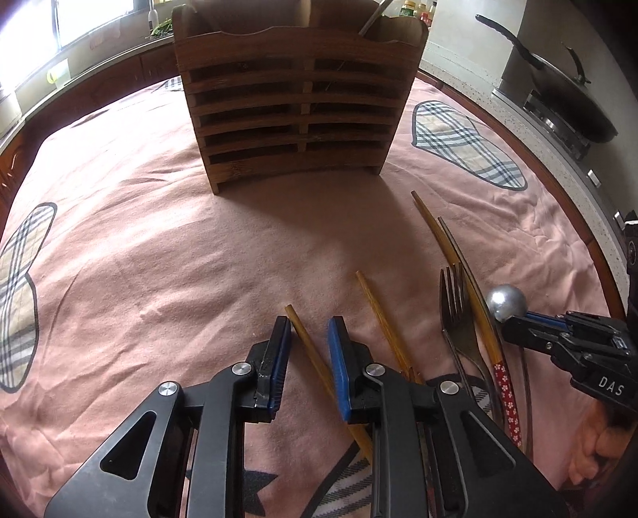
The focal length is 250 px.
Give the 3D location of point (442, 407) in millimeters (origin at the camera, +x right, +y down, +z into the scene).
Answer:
(41, 44, 56)

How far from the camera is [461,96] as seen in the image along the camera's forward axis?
1.144 feet

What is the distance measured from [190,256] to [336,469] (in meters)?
0.145

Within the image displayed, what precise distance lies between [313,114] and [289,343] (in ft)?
0.441

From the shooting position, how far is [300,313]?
0.420ft

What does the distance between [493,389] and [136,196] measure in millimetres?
296

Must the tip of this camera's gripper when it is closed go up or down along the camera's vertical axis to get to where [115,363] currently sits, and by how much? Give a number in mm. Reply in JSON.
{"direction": "down", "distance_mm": 23}

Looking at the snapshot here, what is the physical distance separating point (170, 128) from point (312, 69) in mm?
192

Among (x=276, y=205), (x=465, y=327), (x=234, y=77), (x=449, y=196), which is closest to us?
(x=234, y=77)

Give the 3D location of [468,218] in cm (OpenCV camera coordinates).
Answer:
(13.9, -3.7, 17.7)

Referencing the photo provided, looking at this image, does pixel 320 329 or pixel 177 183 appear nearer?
pixel 320 329

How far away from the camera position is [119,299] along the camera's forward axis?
118 millimetres

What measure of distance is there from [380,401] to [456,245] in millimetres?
137

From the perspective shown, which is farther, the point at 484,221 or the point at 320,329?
the point at 484,221

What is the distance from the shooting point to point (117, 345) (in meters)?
0.104

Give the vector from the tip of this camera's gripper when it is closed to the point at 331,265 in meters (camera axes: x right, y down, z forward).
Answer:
(0.015, -0.032, 0.014)

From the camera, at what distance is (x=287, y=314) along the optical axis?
0.417ft

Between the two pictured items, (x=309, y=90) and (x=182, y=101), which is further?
(x=182, y=101)

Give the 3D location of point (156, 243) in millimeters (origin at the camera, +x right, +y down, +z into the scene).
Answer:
(-99, -12, 140)

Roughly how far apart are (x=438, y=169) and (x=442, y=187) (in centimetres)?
2.9

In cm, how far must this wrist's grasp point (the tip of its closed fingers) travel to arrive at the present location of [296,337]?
1.1

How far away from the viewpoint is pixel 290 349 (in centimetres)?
11.7

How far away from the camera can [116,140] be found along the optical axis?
20.7 centimetres

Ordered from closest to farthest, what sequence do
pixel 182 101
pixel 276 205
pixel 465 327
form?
pixel 465 327 → pixel 276 205 → pixel 182 101

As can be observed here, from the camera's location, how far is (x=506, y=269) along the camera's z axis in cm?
15.2

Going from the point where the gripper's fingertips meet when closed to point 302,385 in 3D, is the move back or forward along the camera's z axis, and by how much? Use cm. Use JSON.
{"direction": "back", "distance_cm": 2.2}

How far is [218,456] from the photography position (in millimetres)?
43
